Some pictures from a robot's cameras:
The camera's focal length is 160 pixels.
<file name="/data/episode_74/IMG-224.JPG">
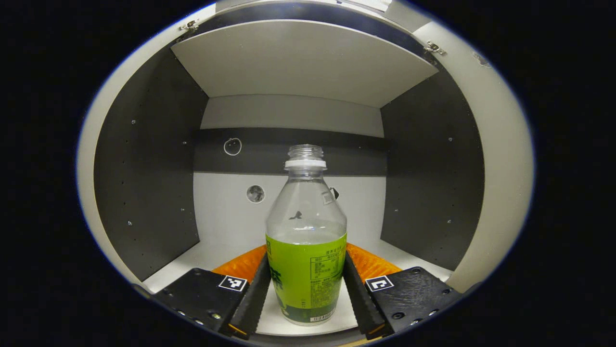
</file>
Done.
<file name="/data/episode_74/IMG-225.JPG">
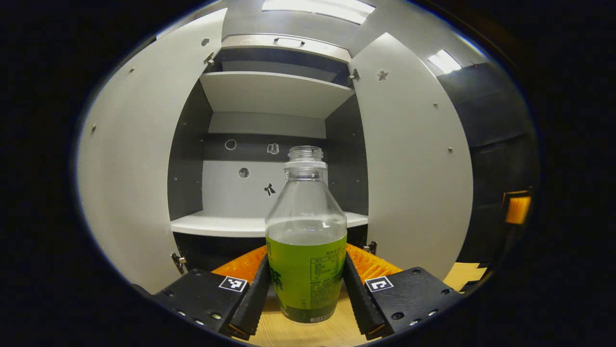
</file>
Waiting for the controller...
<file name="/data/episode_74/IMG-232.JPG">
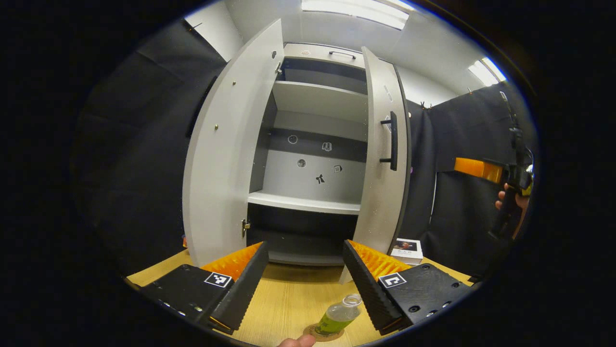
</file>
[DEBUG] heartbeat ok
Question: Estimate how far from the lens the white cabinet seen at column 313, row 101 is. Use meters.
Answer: ~0.550m

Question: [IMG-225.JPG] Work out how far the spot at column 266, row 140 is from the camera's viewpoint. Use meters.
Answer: ~0.529m

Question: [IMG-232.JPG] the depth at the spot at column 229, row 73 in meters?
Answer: ~0.163m

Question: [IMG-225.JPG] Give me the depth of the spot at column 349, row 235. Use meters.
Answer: ~0.426m

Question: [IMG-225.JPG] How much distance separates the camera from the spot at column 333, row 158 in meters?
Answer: ~0.555m

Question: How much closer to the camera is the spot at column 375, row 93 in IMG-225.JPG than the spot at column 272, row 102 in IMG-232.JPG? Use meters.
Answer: 0.209m

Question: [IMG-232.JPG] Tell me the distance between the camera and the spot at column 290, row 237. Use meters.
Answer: ~0.579m

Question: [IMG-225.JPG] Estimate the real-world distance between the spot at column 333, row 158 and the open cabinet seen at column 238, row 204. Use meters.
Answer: ~0.385m

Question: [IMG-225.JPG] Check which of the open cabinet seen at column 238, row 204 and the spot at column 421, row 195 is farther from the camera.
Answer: The open cabinet seen at column 238, row 204

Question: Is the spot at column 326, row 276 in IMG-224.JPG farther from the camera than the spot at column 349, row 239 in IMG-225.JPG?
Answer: Nope

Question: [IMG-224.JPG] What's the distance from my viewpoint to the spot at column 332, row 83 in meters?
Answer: ~0.274m

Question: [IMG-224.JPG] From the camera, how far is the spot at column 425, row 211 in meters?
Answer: ~0.224m

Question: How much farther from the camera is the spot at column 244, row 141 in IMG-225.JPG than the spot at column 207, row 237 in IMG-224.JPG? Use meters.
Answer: 0.218m

